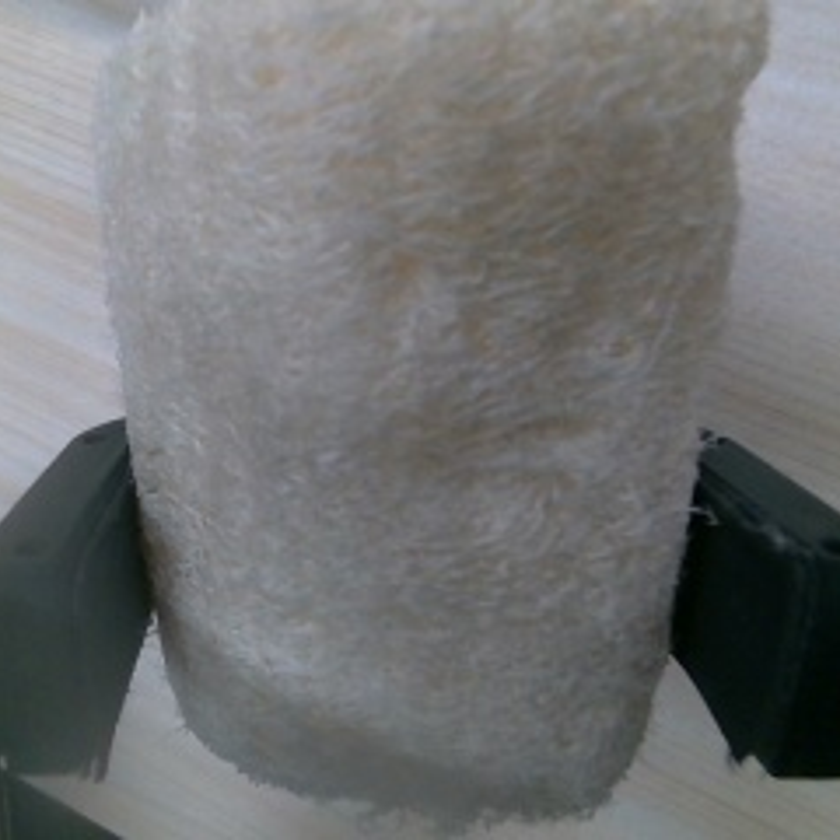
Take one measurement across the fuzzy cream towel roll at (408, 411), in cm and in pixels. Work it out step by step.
Actual span ≈ 5.2 cm
Edges: (127, 411), (694, 411)
Span in the image = 694 - 127 = 567 px
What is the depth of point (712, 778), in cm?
14.1
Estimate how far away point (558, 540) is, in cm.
6.6
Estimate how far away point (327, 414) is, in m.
0.062
